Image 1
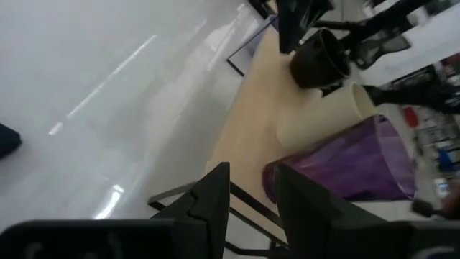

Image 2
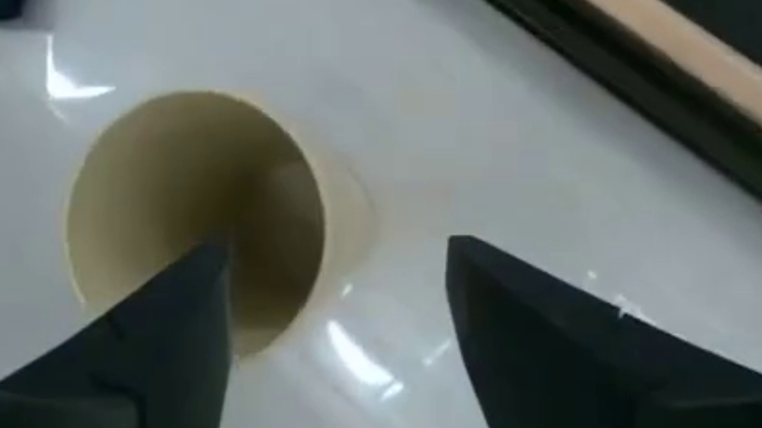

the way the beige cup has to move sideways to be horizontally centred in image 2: right.
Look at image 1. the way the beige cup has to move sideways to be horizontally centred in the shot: left.
